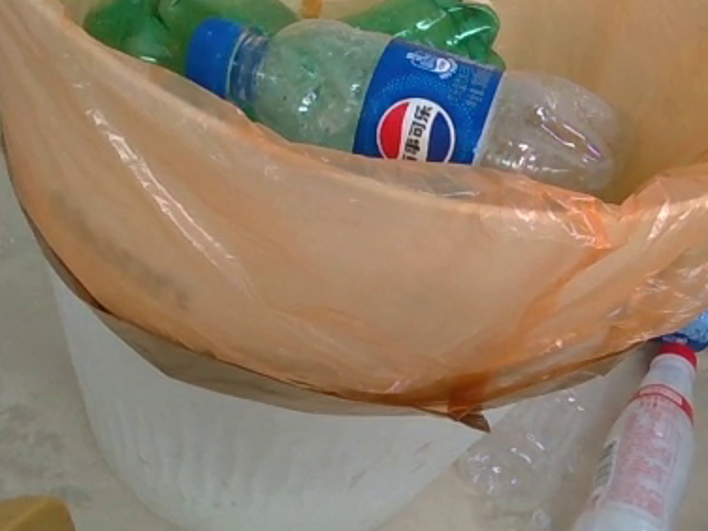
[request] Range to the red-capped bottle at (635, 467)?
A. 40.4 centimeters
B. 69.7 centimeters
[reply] A
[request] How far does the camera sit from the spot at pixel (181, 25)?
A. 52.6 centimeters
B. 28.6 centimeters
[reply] B
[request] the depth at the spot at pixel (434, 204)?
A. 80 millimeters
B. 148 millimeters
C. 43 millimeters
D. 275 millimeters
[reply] B
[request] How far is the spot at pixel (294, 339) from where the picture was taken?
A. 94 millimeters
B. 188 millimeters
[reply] B
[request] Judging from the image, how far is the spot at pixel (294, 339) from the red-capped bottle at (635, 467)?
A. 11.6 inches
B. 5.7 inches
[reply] A
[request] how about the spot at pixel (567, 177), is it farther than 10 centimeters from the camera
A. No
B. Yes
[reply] B
